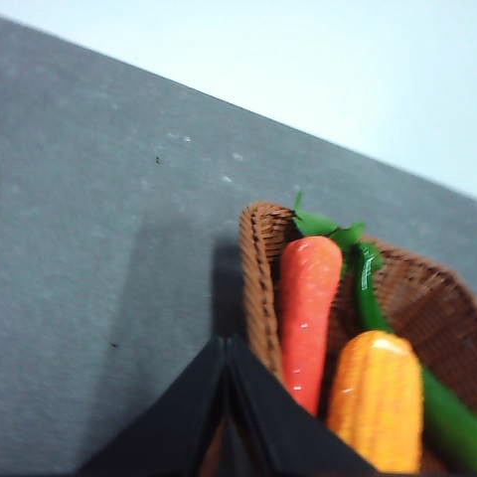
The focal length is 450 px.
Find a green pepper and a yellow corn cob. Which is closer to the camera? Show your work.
Green pepper: pixel (457, 428), depth ≈ 26.1 cm
Yellow corn cob: pixel (378, 397), depth ≈ 22.7 cm
Compare the depths: 22.7 < 26.1
Answer: yellow corn cob
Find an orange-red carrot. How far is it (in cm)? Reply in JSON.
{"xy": [308, 297], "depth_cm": 27.8}
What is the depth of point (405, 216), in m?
0.629
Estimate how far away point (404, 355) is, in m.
0.262
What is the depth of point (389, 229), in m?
0.568
